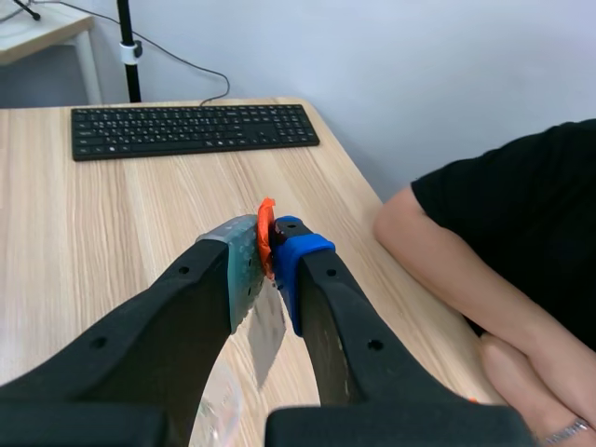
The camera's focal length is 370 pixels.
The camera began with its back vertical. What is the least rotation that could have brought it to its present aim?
approx. 49°
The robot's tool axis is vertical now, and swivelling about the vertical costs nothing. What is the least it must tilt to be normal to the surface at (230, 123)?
approx. 4°
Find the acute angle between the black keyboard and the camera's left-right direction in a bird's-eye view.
approx. 20°
